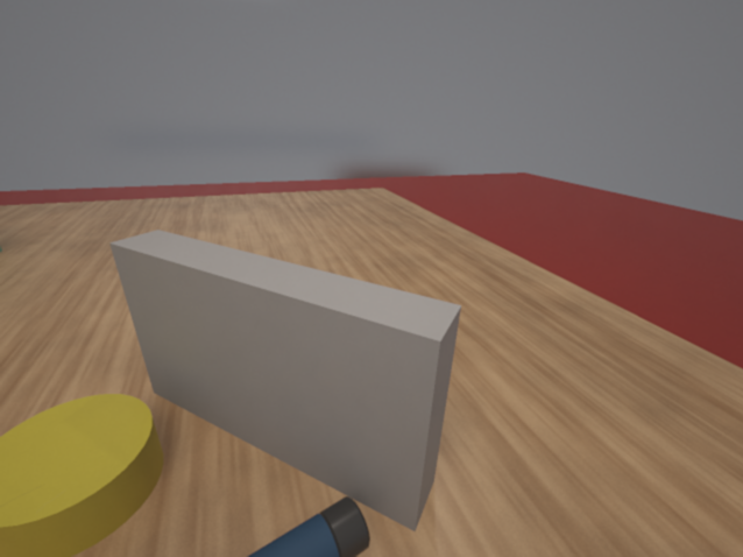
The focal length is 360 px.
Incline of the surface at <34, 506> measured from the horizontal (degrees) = 0 degrees
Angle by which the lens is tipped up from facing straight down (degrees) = 65 degrees
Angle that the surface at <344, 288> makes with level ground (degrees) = 0 degrees
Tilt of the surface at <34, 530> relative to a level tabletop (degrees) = 90 degrees
